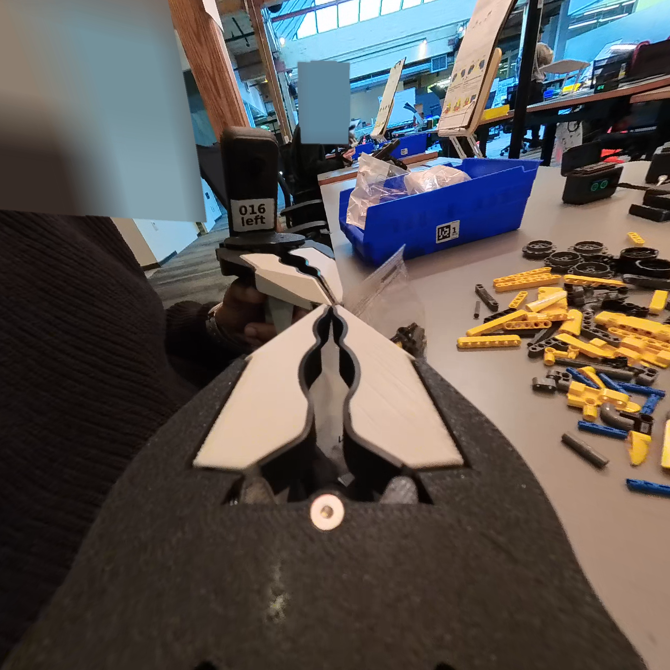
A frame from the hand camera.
1. Does pixel (479, 125) fall at a range of less than 860 cm from the camera?
(A) Yes (B) No
A
2. Is pixel (627, 611) further away from the camera than pixel (327, 154)?
(A) Yes (B) No
B
3. Which lies at a shorter distance from the camera: pixel (386, 363) or pixel (663, 34)?
(A) pixel (386, 363) (B) pixel (663, 34)
A
4. What distance is there between pixel (3, 550) and pixel (479, 125)?
(A) 765.8 cm (B) 514.7 cm
B
5. What's the camera's distance to pixel (3, 550)?
(A) 12.2 cm (B) 6.5 cm
A
6. Distance between pixel (386, 363) and pixel (21, 545) please
(A) 12.7 cm (B) 8.8 cm (C) 26.3 cm (D) 18.3 cm
D
